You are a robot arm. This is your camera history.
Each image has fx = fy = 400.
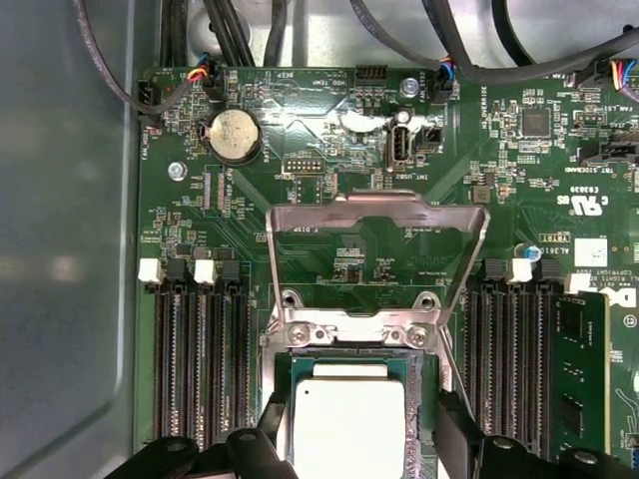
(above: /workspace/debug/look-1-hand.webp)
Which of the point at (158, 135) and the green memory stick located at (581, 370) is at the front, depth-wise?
the green memory stick located at (581, 370)

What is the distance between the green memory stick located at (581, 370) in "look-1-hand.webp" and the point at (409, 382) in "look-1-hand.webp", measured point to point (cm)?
5.9 cm

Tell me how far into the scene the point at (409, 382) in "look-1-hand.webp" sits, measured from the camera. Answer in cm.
15.4 cm

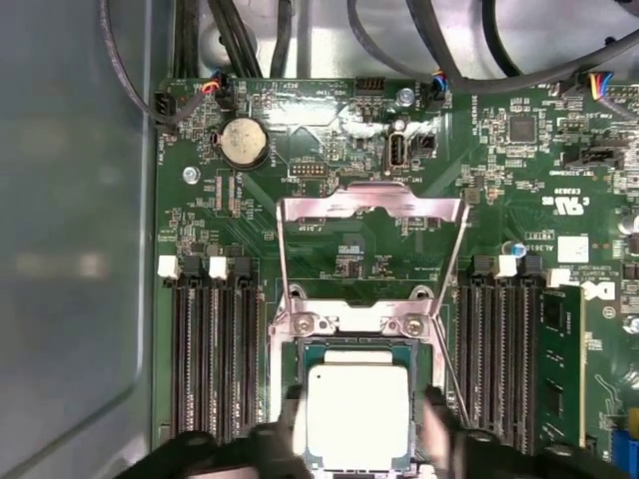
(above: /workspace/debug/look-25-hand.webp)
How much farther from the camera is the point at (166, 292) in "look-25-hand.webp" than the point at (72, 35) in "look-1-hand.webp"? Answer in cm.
4.9 cm

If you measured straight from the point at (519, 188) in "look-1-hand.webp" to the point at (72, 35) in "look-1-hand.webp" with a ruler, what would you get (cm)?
16.9 cm

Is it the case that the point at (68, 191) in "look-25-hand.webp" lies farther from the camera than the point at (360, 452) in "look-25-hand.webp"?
no

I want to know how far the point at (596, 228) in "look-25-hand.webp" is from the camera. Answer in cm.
17.2 cm

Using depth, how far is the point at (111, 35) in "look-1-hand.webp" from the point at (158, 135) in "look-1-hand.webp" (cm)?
3.8 cm

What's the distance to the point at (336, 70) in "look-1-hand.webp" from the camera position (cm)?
16.2 cm

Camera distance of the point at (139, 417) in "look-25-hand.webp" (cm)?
16.5 cm

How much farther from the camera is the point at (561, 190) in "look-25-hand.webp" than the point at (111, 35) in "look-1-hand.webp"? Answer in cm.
2.9 cm

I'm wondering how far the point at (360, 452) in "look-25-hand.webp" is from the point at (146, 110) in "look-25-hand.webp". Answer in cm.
16.3 cm

